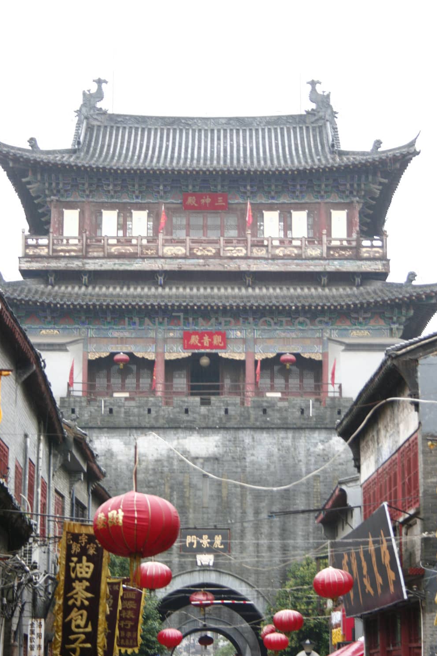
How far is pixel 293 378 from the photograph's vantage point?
129 feet

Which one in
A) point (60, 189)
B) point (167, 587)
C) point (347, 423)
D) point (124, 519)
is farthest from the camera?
point (60, 189)

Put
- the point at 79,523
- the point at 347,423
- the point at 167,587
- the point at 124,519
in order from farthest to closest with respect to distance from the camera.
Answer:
1. the point at 167,587
2. the point at 347,423
3. the point at 79,523
4. the point at 124,519

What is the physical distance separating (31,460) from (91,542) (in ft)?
8.18

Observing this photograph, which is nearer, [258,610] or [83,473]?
[83,473]

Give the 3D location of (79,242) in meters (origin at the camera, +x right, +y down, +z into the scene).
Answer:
(-4.94, -3.02, 39.55)

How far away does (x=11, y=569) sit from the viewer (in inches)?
654

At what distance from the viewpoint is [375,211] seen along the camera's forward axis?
42.9m

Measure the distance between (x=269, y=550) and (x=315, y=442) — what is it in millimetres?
3742

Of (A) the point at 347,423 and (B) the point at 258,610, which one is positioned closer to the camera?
(A) the point at 347,423

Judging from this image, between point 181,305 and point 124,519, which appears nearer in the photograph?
point 124,519

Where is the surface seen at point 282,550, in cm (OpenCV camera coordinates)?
(197, 685, 3430)

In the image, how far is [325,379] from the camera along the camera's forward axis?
38.3 m

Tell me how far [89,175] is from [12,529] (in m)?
25.8

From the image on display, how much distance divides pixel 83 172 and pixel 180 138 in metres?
5.22

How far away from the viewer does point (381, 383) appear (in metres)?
20.2

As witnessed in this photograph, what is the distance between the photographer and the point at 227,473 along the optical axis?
115 feet

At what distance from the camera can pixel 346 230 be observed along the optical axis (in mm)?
40242

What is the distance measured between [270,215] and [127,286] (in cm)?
583

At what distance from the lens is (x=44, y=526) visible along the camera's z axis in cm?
2255

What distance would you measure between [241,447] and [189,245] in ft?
26.2

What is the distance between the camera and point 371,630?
2321 cm

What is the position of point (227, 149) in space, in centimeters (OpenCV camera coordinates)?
(36, -685, 4275)
